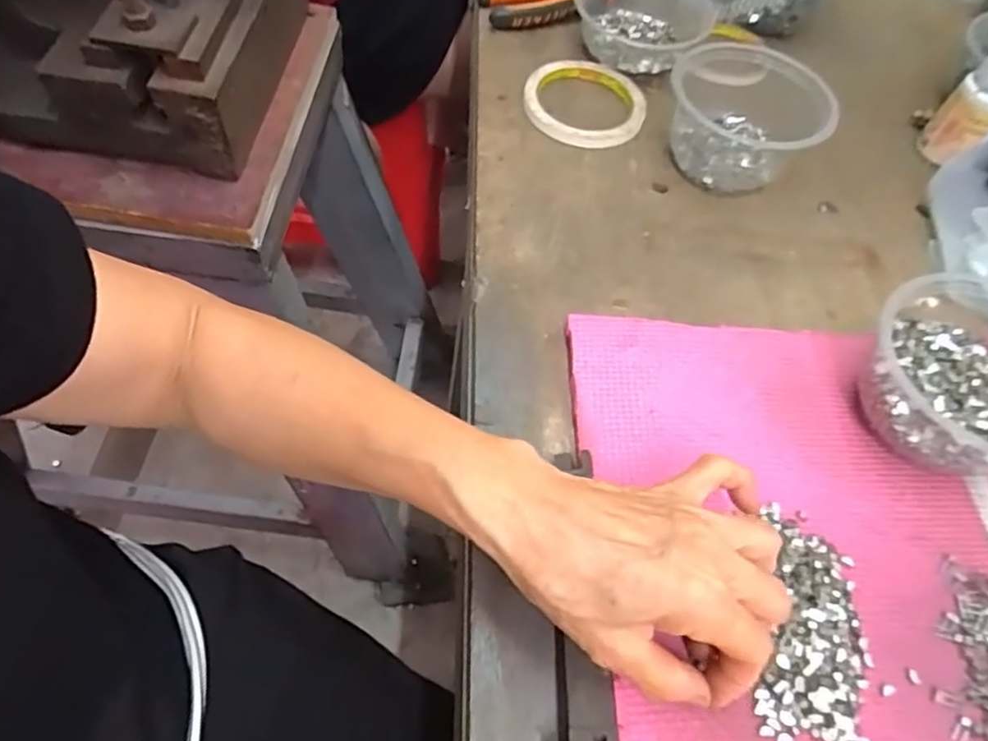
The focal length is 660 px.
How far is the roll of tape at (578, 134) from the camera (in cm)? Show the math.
Endpoints: (523, 103), (646, 103)
Real size ~ 10.2 cm
Apparent size = 646 - 523 = 123 px
Depth = focal length * real size / apparent size = 660 * 10.2 / 123 = 54.7 cm
